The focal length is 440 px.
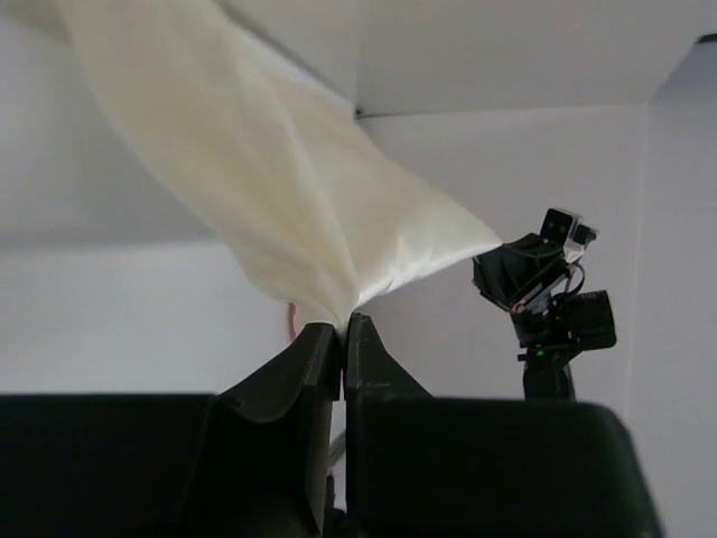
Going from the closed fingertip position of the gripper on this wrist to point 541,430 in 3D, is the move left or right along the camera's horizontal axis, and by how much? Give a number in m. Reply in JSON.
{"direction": "right", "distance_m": 0.020}

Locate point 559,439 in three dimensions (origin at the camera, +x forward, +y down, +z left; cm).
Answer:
(3.2, 1.2, -1.5)

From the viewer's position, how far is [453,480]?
0.03 meters

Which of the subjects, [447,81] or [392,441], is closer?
[392,441]

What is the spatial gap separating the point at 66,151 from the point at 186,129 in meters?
0.27

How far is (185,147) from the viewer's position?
0.17 metres

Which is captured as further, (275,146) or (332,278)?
(275,146)

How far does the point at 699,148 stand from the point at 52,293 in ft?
3.16

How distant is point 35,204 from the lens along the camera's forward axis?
351 millimetres

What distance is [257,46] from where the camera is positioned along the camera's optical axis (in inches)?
23.81

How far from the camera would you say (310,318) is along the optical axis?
148mm

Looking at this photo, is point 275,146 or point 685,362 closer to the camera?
point 275,146

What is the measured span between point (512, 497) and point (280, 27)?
2.086 feet

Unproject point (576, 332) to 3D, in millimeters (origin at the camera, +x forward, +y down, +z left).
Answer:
(534, 72, -266)

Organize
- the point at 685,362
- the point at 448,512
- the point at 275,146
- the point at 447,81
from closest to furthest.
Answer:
the point at 448,512
the point at 275,146
the point at 447,81
the point at 685,362

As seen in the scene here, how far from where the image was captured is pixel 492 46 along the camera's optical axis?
586 mm

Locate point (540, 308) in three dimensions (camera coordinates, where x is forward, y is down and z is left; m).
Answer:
(0.528, 0.043, -0.219)

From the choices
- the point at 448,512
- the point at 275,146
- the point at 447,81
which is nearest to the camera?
the point at 448,512

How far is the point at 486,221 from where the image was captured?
916 mm

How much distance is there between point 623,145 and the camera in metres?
0.81

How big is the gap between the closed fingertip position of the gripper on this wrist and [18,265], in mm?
326

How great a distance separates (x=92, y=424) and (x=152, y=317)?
18.95 inches

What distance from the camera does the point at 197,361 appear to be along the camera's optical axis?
1.754 ft

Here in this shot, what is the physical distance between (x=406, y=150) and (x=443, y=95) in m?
0.18

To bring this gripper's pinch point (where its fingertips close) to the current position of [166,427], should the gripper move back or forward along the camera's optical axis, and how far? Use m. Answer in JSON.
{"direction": "back", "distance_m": 0.112}

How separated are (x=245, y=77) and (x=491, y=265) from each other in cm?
38.0

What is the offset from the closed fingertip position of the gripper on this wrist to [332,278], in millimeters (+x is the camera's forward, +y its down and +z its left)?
(4, -15, 3)
